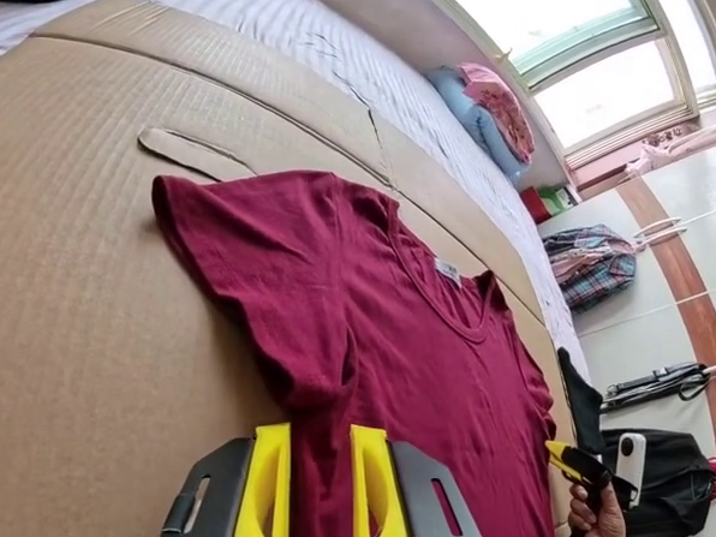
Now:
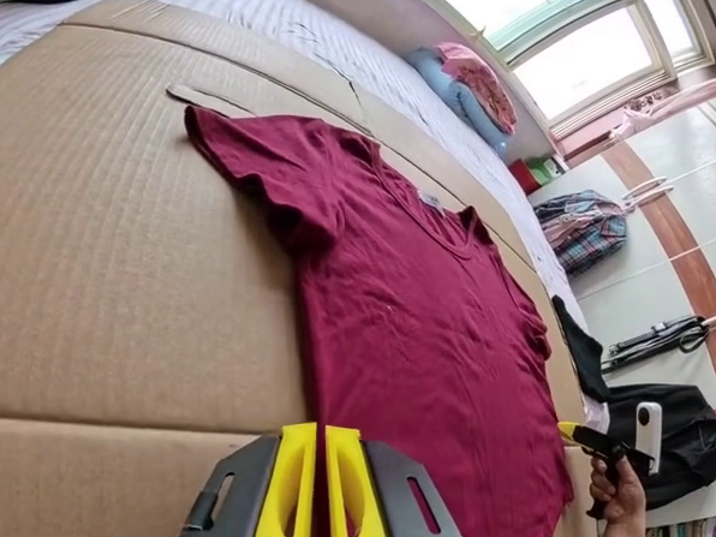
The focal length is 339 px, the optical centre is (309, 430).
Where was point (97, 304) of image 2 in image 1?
[45, 529]
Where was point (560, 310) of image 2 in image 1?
[564, 364]
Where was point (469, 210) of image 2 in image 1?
[487, 275]
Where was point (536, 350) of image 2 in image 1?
[539, 431]
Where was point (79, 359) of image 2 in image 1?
out of view
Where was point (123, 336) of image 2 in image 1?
out of view
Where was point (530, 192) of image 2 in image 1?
[540, 223]
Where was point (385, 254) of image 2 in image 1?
[393, 368]
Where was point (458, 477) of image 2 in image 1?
out of view
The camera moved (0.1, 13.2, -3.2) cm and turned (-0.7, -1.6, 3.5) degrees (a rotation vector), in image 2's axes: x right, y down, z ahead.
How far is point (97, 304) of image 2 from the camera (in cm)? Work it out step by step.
Same point in image 1: (45, 529)
Lens distortion: too large to triangulate
Depth by eye ≈ 17.3 cm
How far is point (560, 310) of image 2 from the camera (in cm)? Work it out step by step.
Same point in image 1: (564, 364)
Lens distortion: too large to triangulate
Depth by eye ≈ 97.3 cm
